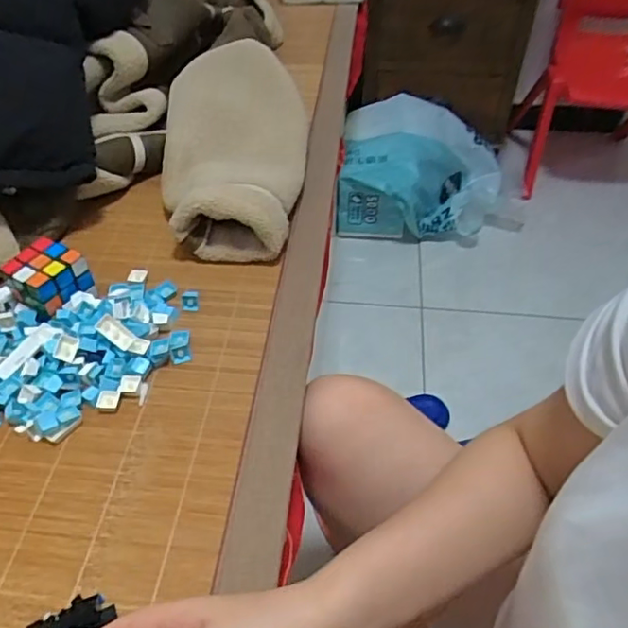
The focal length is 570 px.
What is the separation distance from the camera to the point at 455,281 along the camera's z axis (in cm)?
135.3

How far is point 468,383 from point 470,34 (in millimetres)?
824

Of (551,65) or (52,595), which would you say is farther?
(551,65)

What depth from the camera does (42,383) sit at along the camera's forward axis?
536 millimetres

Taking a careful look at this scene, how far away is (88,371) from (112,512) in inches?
5.61

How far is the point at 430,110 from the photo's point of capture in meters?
1.512

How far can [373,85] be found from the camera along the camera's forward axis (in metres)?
1.428

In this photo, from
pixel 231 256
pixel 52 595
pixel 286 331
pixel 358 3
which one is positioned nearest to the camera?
pixel 52 595

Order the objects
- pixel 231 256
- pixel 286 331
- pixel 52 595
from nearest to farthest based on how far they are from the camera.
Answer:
1. pixel 52 595
2. pixel 286 331
3. pixel 231 256

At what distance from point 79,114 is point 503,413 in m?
0.890

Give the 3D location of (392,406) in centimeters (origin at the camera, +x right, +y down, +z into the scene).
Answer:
(7.5, 8.9, 55.5)

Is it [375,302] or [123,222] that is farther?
[375,302]

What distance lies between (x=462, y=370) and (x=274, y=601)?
0.909 meters

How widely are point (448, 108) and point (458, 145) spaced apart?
0.097 m

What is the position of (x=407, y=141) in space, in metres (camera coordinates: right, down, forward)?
(0.231, -0.428, 1.426)

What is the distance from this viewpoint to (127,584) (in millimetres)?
422

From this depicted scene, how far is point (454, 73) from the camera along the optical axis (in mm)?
1418

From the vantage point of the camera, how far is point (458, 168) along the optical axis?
1.504 m

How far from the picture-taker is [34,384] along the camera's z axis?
53.5cm

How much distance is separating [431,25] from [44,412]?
123.4 centimetres

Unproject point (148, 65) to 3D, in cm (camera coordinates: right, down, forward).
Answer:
(-23.7, -35.5, 82.1)

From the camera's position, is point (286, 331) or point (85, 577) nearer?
point (85, 577)

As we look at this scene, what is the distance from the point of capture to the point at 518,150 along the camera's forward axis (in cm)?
163.1
